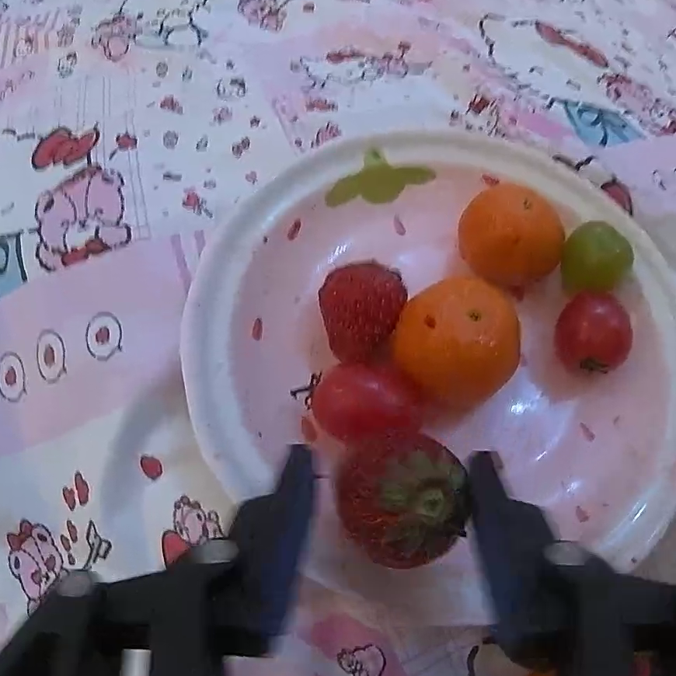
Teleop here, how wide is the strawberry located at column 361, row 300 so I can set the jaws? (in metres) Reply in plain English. Approximately 0.030 m.
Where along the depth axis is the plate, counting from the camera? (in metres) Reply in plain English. Somewhere near 0.170 m.
